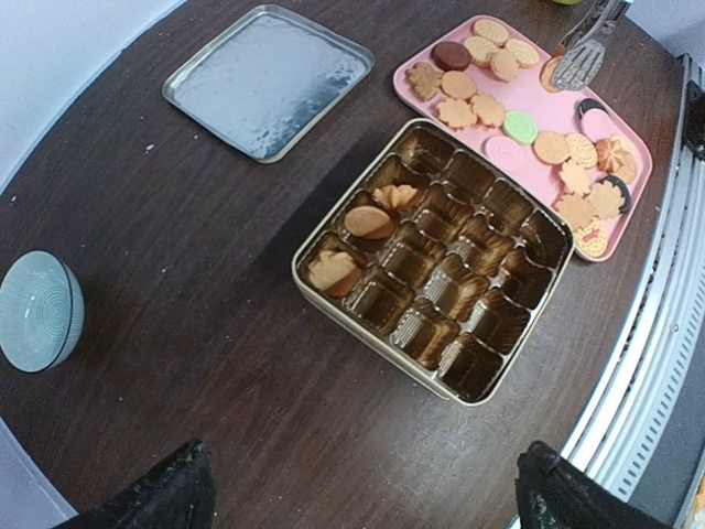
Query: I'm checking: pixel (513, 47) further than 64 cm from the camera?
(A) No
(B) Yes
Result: A
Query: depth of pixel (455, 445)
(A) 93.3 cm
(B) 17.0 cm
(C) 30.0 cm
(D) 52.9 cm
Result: C
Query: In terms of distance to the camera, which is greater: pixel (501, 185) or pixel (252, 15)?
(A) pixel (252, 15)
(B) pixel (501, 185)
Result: A
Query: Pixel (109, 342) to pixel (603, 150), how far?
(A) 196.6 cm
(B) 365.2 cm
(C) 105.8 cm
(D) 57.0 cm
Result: D
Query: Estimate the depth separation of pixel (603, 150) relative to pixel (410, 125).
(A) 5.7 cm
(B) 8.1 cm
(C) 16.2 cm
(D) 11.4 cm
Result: A
